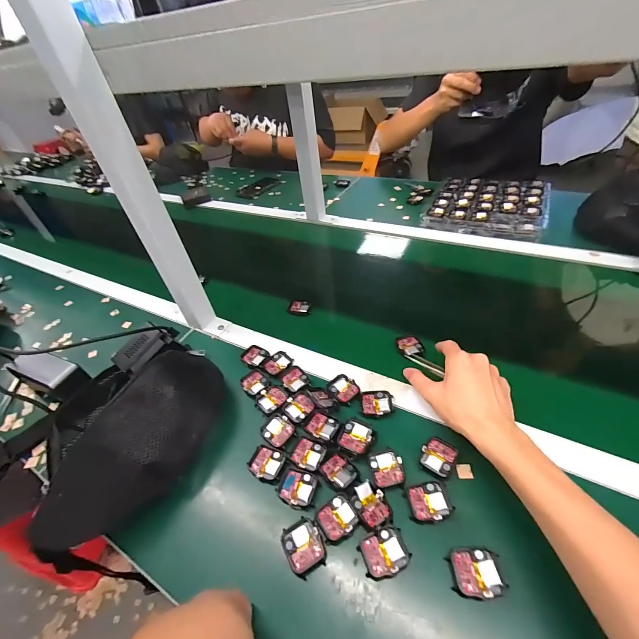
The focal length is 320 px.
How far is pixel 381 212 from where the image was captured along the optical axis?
876 millimetres

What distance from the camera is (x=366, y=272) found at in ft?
3.435

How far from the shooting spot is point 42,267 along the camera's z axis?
78.6cm

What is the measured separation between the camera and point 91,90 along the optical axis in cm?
35.7

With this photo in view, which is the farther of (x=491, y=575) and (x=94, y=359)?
(x=94, y=359)

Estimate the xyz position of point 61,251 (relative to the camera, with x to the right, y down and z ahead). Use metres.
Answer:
(-0.875, -0.232, 1.096)

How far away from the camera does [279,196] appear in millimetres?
1027

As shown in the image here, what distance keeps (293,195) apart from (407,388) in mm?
777

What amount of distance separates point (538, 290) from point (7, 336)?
61.98 inches

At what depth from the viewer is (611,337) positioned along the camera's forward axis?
126.6cm

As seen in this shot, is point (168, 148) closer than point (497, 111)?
No

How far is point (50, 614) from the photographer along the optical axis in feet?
3.144

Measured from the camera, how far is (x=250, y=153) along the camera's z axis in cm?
118.9

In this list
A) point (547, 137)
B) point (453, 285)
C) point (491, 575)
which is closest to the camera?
point (491, 575)

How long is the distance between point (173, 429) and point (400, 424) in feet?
0.980

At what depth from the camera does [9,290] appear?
77.7 centimetres

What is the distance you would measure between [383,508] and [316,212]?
2.303ft

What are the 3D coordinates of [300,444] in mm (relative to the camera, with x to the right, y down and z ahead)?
(-25, 161, 418)

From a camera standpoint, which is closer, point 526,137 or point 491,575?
point 491,575

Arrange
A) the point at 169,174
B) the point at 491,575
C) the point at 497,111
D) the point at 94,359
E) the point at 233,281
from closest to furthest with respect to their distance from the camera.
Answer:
the point at 491,575, the point at 94,359, the point at 497,111, the point at 233,281, the point at 169,174

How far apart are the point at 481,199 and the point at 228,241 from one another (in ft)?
2.446

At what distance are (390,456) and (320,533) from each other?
0.373 ft

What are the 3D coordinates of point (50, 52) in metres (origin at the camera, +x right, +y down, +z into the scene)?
(-0.274, -0.272, 0.330)
